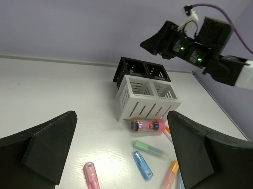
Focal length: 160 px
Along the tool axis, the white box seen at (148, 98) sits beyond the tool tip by 21.1 centimeters.
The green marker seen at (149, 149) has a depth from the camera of 49.0 centimeters.
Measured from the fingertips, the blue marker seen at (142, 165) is 35.3 centimeters away.
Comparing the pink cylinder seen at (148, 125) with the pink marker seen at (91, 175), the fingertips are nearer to the pink marker.
